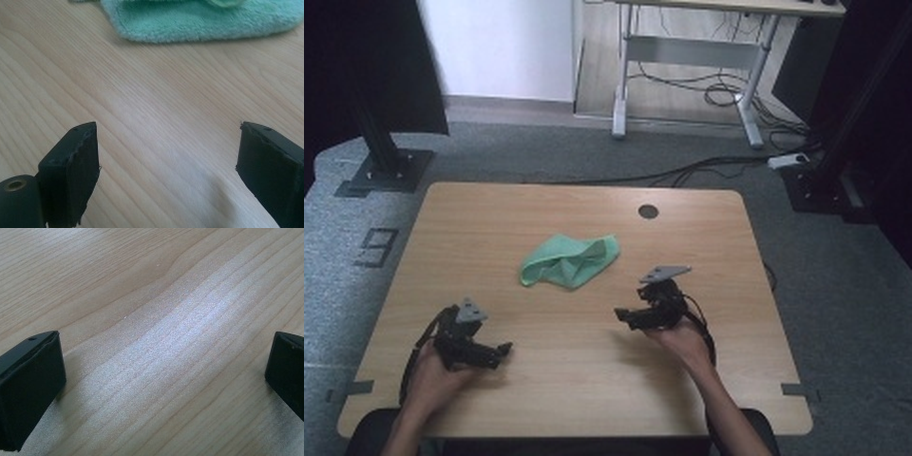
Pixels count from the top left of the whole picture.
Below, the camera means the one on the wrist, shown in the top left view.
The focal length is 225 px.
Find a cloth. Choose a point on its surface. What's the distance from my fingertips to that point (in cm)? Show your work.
Where the fingertips would meet: pixel (166, 136), depth ≈ 11.2 cm
Cloth: pixel (204, 19), depth ≈ 18.0 cm
Forward = object depth - fingertip depth = 18.0 - 11.2 = 6.8 cm
Right of the fingertips ≈ 3.6 cm
Down from the fingertips ≈ -9.1 cm
Straight-line distance = sqrt(forward^2 + right^2 + down^2) = sqrt(6.8^2 + 3.6^2 + (-9.1)^2) = 11.9 cm
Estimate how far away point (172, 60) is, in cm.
18.2
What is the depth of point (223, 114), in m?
0.154
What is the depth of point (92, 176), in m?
0.090
